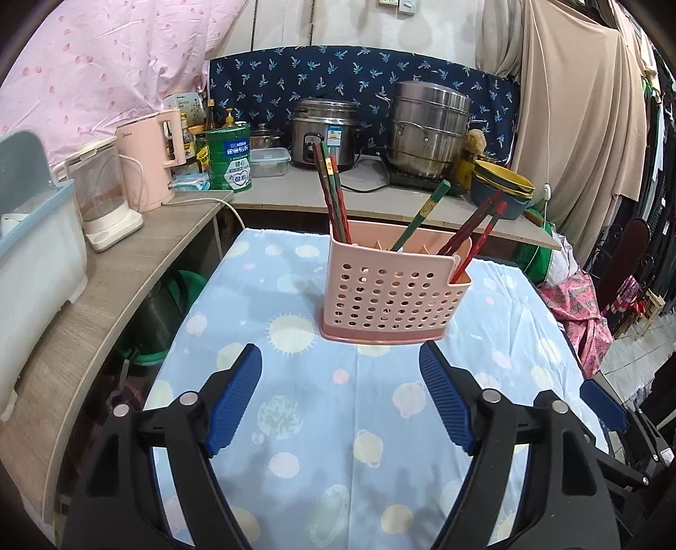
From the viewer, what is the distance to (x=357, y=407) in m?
0.27

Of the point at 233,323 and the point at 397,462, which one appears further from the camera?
the point at 233,323

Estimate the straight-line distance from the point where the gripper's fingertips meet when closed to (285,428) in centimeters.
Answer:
17.8

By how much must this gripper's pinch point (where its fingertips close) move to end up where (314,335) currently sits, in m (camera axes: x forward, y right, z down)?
(0.210, -0.032, 0.047)

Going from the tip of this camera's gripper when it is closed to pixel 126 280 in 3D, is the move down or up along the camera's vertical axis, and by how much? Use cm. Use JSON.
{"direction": "up", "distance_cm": 2.5}

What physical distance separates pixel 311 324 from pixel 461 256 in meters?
0.23

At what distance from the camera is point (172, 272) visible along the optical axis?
0.58m

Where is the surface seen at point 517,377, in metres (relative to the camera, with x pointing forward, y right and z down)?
(0.297, 0.265, 0.153)

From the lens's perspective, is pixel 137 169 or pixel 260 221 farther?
pixel 260 221

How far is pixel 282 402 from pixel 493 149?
1209 mm

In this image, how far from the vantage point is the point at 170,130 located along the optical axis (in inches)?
18.29

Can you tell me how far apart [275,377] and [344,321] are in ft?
0.36

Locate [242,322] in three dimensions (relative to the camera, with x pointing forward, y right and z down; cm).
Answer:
(34.1, -13.4, 6.7)

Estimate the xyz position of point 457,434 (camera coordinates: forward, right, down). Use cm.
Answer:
(6.6, 3.8, 5.1)

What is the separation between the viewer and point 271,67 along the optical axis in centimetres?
84.1

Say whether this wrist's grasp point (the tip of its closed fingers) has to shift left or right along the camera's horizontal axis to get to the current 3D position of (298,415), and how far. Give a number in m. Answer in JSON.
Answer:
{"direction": "left", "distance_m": 0.044}

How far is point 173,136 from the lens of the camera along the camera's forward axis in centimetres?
47.1

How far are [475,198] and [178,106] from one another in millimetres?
1200

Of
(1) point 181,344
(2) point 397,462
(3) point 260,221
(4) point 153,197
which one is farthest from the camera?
(3) point 260,221

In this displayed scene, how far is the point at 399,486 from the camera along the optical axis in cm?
19.4

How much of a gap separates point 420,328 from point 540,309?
330 mm

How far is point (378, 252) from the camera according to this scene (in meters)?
0.26

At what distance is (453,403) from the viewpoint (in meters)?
0.07

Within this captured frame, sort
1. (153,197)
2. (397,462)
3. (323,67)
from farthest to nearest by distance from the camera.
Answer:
1. (323,67)
2. (153,197)
3. (397,462)

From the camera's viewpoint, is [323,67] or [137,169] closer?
[137,169]

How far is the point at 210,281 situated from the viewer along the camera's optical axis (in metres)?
0.41

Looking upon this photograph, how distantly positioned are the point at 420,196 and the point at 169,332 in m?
0.82
